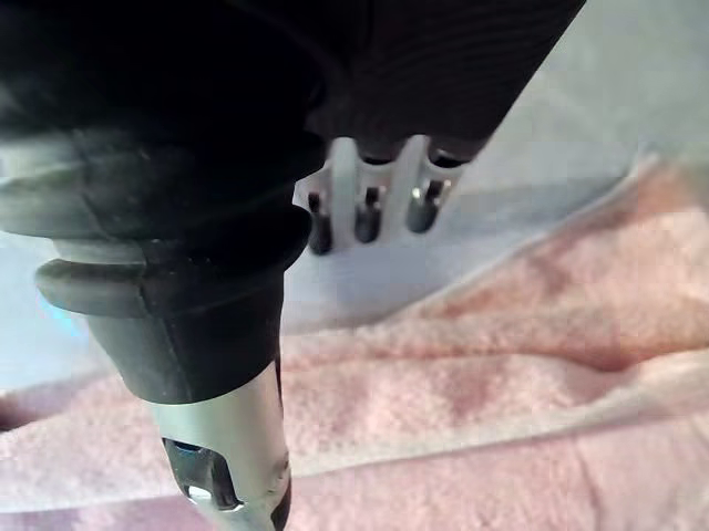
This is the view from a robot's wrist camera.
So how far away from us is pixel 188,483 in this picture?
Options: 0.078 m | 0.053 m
0.078 m
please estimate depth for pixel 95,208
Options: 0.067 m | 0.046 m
0.046 m
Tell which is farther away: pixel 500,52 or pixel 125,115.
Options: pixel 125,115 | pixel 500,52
pixel 500,52
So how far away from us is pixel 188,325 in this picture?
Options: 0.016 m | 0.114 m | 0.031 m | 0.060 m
0.060 m
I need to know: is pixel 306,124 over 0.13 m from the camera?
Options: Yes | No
No
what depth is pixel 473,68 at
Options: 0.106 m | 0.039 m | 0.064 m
0.064 m
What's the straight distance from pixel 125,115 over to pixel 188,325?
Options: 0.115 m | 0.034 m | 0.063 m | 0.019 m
0.034 m
